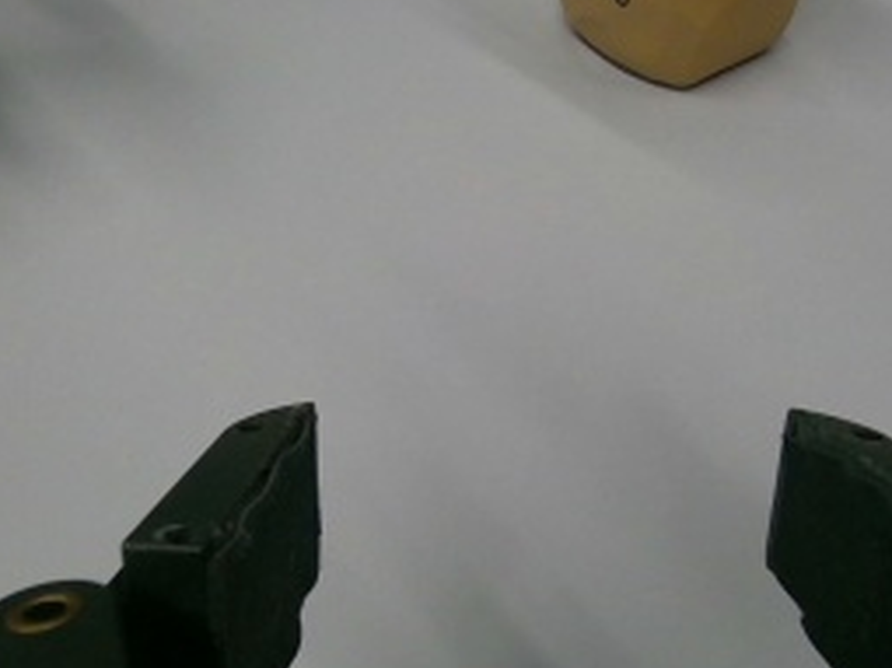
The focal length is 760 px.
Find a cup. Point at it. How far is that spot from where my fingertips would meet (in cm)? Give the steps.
Where the fingertips would meet: pixel (531, 442), depth ≈ 11.2 cm
Cup: pixel (680, 22), depth ≈ 24.2 cm
Forward = object depth - fingertip depth = 24.2 - 11.2 = 13.0 cm
Right of the fingertips ≈ 5.8 cm
Down from the fingertips ≈ -12.7 cm
Total distance = sqrt(forward^2 + right^2 + down^2) = sqrt(13.0^2 + 5.8^2 + (-12.7)^2) = 19.1 cm
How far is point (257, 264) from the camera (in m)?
0.229
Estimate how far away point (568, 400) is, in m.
0.191
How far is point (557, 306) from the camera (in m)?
0.209
